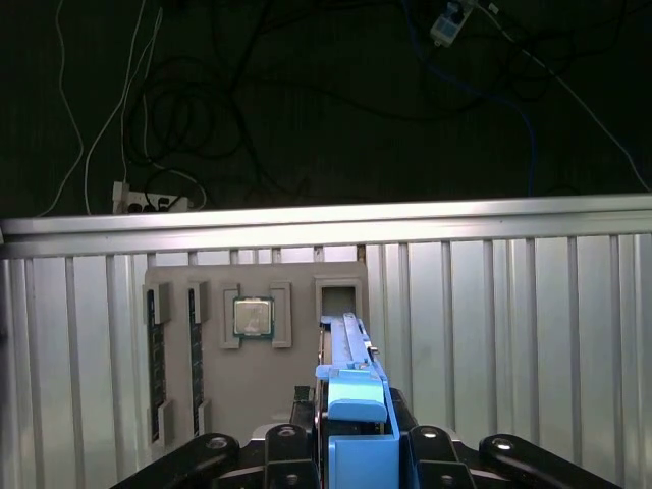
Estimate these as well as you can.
Prompt: I'd like to know the width of the processor chip. (in millimetres) Return JSON.
Response: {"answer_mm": 34}

Prompt: In this picture, how far from the camera is the processor chip, in millimetres? Return JSON.
Response: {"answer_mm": 362}

